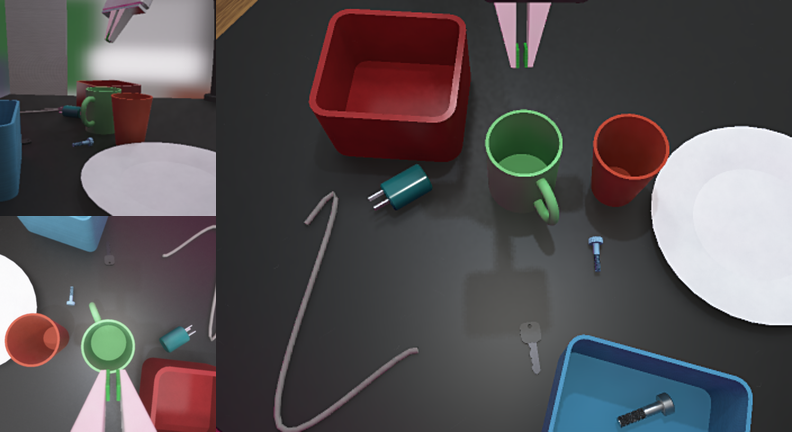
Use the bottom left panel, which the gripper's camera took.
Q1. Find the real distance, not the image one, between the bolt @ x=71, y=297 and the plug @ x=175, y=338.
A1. 207 mm

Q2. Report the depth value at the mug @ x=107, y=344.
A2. 282 mm

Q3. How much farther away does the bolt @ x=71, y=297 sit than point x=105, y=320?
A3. 79 mm

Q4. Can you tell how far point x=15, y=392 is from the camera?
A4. 282 mm

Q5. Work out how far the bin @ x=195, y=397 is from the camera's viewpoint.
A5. 274 mm

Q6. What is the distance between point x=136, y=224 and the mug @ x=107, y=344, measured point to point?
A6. 251 mm

